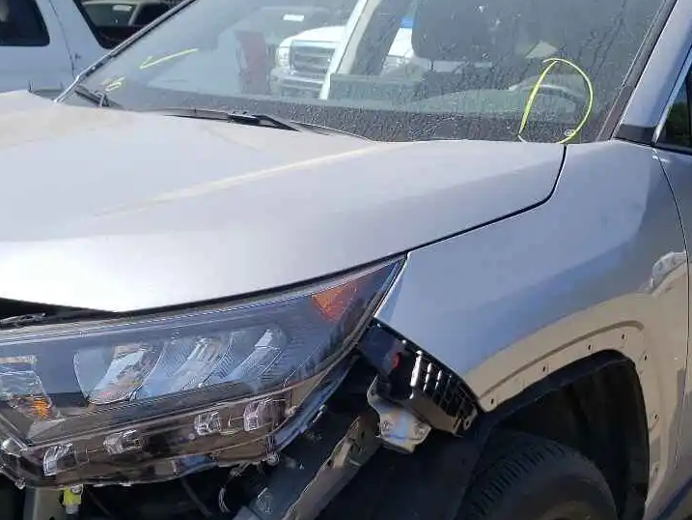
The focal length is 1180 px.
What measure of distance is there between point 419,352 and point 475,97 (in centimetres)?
102

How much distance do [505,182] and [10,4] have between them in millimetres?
4176

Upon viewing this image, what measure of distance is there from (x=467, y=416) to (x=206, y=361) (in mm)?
501

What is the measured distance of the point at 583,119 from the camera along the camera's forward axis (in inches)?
107

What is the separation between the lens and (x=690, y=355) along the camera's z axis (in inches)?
111

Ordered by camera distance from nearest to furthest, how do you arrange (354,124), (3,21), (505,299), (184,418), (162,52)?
(184,418)
(505,299)
(354,124)
(162,52)
(3,21)

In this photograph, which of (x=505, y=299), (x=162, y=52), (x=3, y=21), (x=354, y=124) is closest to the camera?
(x=505, y=299)

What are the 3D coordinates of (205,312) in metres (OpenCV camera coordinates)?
(-0.22, 0.08, 1.85)

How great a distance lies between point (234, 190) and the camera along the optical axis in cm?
217

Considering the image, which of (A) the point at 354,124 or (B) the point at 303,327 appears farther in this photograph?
(A) the point at 354,124

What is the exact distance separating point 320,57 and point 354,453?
149cm

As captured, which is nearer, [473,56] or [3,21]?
[473,56]

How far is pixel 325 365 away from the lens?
1.89m

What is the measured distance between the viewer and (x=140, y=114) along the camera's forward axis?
10.00 feet

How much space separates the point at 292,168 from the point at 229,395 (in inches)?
25.8

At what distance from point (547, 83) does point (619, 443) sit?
2.80ft

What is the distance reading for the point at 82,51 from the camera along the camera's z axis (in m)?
6.09

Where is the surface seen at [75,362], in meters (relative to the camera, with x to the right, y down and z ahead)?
(-0.42, 0.16, 1.83)

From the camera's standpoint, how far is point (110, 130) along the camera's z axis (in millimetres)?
2803

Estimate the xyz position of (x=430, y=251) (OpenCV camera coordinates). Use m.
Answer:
(0.15, -0.01, 2.08)

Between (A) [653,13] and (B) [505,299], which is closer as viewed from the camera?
(B) [505,299]

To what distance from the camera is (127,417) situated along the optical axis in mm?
1801

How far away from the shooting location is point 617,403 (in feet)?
8.81
